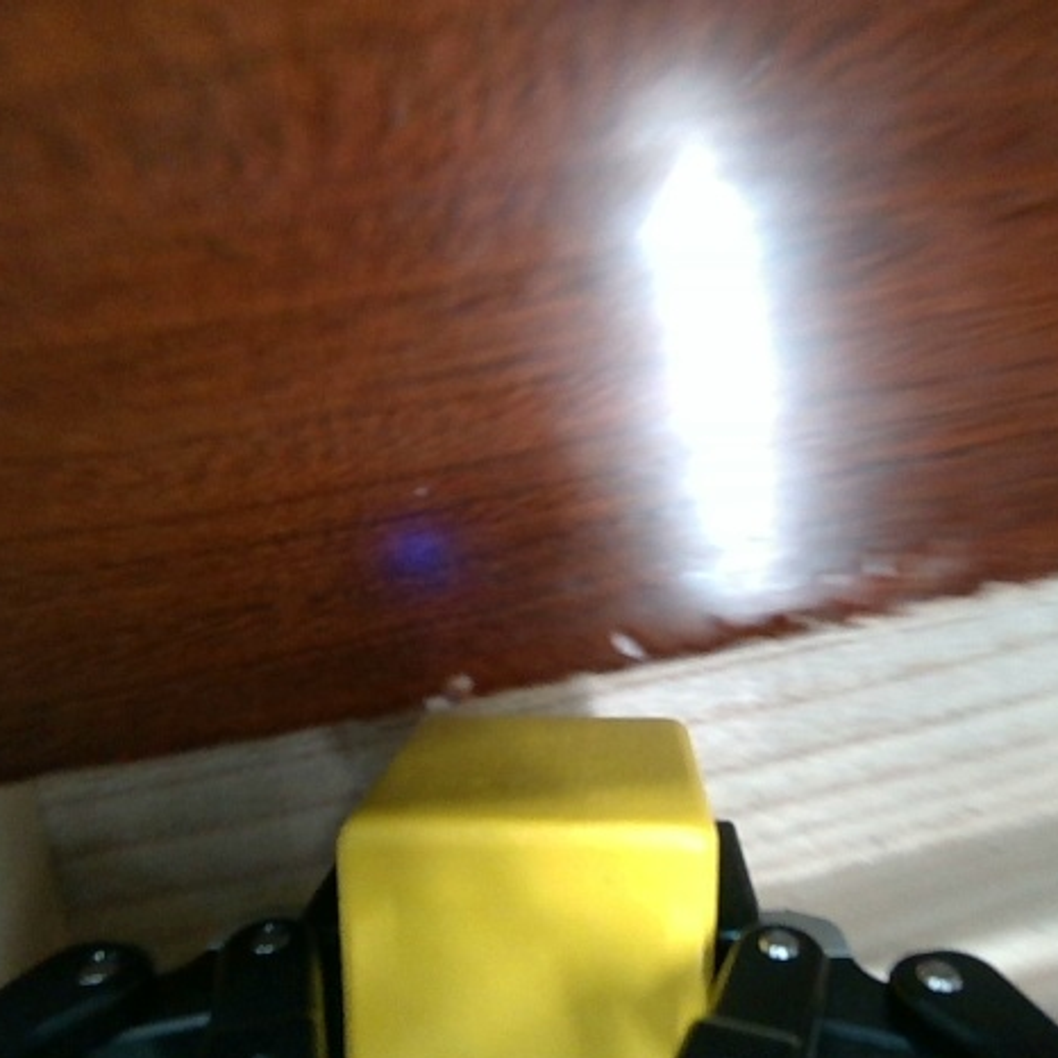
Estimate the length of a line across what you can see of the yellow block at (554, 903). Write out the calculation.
Physical size ~ 4.9 cm
Opposite edges: (341, 903), (714, 903)
Size in pixels = 714 - 341 = 373 px
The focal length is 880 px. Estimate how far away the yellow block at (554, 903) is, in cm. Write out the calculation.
Depth = focal length * physical size / size in pixels = 880 * 4.9 / 373 = 11.6 cm
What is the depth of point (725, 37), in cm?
10.7
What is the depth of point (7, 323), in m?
0.10
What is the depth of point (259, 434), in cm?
10.2
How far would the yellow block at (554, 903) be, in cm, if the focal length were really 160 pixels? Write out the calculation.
Depth = focal length * physical size / size in pixels = 160 * 4.9 / 373 = 2.1 cm
